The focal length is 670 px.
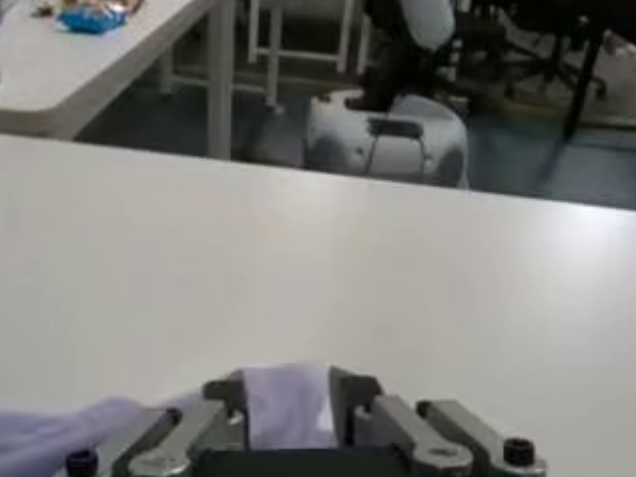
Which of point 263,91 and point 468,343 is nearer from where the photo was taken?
point 468,343

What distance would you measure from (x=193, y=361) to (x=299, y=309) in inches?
3.18

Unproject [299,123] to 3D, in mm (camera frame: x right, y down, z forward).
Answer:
(-82, -504, 2993)

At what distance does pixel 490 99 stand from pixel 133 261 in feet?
10.818

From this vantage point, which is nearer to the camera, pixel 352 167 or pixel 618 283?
pixel 618 283

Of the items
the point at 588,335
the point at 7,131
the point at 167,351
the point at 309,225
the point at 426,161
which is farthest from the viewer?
the point at 426,161

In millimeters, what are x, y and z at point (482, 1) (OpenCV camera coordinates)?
(880, -1267, 3688)

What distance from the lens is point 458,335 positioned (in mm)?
408

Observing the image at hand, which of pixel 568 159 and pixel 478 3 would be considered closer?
pixel 568 159

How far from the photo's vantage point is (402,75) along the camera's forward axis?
92.93 inches

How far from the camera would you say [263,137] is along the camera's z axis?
2816 mm

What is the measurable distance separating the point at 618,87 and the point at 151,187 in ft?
12.868

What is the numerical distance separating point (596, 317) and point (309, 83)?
3.173 metres

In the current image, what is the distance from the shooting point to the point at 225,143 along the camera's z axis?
77.11 inches

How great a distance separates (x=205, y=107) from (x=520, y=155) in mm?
1400

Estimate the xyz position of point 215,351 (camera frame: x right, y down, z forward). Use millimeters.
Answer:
(-58, 64, 370)

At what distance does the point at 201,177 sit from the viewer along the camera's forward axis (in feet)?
1.828

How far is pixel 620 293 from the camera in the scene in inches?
18.52

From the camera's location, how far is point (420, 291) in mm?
447

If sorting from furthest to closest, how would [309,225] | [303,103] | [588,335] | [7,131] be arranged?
[303,103] → [7,131] → [309,225] → [588,335]

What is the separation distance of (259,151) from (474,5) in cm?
172.5

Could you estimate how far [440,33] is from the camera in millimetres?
2170

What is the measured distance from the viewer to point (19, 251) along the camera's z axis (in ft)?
1.429
